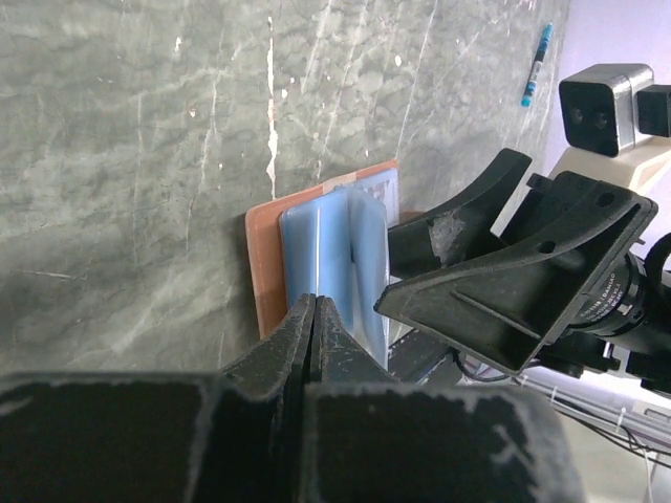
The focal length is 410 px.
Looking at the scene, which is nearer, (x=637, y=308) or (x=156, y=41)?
(x=156, y=41)

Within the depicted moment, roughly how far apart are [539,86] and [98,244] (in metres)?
0.593

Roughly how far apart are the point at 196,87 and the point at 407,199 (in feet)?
0.645

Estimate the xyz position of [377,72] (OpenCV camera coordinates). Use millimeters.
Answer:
(28, -116, 261)

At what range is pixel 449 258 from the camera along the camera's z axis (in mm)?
257

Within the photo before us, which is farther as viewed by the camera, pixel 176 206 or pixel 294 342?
pixel 176 206

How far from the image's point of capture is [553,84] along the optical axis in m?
0.610

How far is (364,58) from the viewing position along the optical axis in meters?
0.247

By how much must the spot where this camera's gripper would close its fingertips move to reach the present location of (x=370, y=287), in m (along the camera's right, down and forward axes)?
(0.020, 0.001, 0.092)

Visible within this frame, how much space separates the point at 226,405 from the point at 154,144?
0.474 feet

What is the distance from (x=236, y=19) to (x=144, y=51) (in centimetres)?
4.7

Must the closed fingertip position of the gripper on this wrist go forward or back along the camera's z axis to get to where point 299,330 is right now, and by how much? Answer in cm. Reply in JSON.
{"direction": "back", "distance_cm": 4.4}

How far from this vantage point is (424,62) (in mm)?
304

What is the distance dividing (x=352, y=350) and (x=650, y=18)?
30.25 inches

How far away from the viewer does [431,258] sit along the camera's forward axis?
0.836 feet

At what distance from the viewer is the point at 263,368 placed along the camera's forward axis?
0.269 ft

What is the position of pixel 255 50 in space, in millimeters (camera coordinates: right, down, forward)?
(-36, -92, 185)

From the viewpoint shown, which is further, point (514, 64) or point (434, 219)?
point (514, 64)

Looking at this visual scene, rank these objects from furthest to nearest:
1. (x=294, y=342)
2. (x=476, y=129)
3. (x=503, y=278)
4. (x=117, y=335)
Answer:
(x=476, y=129) → (x=503, y=278) → (x=117, y=335) → (x=294, y=342)

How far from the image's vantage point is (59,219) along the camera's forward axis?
0.452 feet

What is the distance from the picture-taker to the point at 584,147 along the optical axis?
233 mm

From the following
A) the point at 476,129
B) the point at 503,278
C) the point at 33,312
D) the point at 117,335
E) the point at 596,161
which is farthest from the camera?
the point at 476,129

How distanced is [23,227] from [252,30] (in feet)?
0.401

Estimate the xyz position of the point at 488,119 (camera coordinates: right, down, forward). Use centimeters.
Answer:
(16.2, -14.1, 42.9)

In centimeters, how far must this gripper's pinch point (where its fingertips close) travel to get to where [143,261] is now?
8.1

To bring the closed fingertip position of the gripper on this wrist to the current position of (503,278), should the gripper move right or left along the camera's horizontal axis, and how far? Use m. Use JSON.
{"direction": "right", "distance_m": 0.079}

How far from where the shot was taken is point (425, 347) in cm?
41.3
